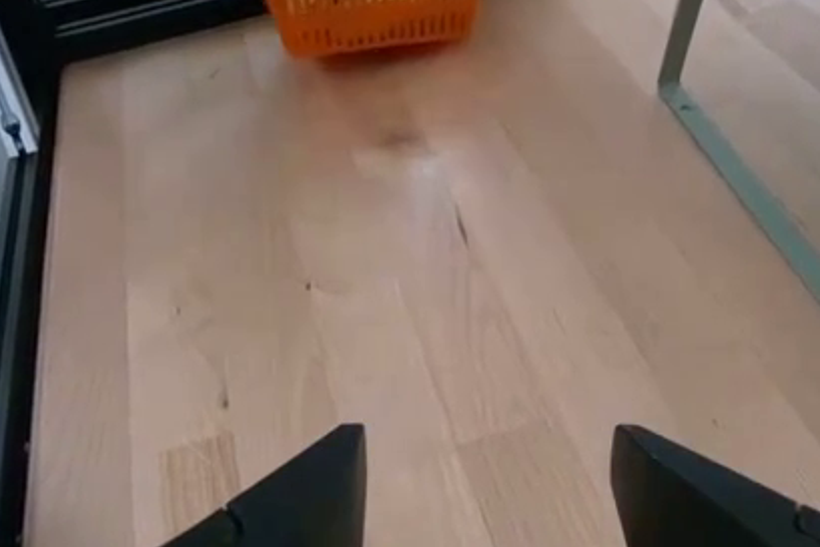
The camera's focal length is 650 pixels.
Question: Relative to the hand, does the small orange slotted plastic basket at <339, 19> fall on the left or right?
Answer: left

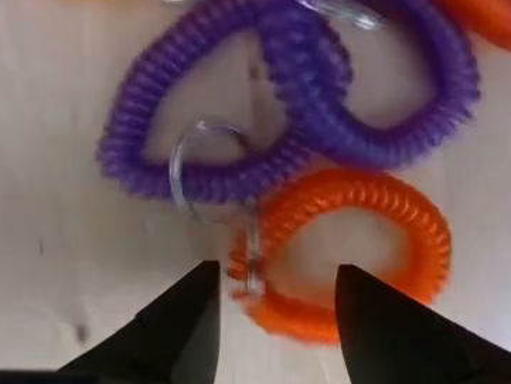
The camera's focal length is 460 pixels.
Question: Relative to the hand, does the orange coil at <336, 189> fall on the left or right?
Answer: right

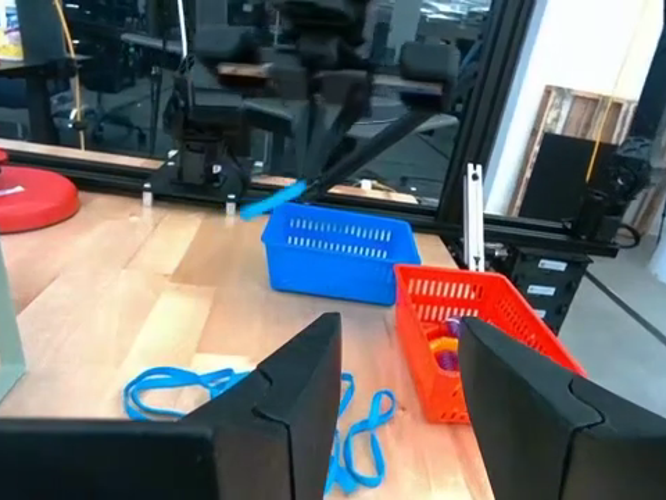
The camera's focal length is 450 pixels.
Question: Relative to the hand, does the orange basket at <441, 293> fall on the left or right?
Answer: right

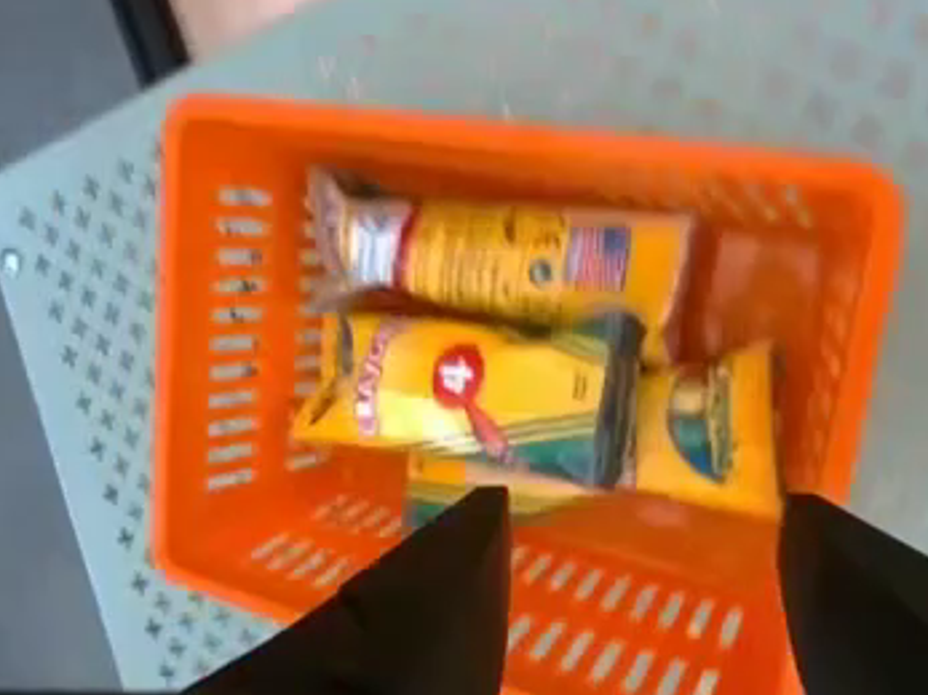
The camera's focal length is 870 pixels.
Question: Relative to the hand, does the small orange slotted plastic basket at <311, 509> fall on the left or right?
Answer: left

